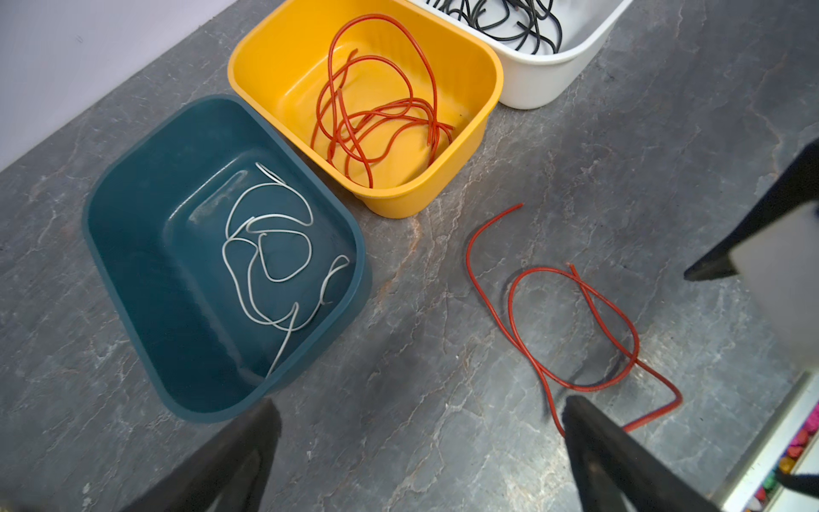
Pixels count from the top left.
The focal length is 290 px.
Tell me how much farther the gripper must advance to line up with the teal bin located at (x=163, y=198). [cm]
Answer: 22.1 cm.
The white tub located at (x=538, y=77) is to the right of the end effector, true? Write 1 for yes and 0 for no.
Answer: 1
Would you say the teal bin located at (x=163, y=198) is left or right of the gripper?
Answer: Left.
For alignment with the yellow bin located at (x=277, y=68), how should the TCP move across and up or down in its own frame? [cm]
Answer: 14.5 cm to the left, 11.4 cm up.
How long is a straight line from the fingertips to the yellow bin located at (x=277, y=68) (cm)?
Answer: 35.5 cm.
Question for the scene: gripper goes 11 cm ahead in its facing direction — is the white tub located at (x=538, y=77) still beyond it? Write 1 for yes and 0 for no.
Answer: 1
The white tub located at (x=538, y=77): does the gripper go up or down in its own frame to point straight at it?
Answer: Up.
